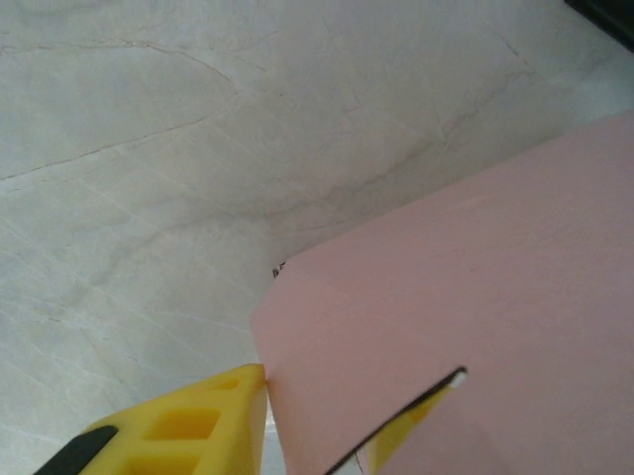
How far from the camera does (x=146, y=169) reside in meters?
0.181

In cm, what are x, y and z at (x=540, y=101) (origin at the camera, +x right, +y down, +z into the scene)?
(13.5, -8.1, 22.8)

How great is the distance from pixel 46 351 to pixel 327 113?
0.176 metres

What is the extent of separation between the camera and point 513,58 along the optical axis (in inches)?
8.71

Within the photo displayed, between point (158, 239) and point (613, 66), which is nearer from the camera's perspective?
point (158, 239)

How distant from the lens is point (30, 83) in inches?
6.58

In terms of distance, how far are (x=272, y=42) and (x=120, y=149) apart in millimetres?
89

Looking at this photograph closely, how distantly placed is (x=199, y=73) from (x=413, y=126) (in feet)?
0.370

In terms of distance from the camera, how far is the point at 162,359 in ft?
0.624

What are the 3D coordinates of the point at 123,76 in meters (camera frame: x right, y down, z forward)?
(-0.086, -0.074, 0.175)

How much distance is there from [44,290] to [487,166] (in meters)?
0.238

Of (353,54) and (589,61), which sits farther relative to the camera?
(589,61)

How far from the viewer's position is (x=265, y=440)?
206 millimetres

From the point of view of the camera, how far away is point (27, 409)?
7.00 inches

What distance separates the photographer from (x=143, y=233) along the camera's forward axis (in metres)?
0.183

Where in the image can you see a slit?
[403,412]

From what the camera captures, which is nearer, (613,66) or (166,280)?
(166,280)

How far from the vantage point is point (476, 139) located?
220 millimetres
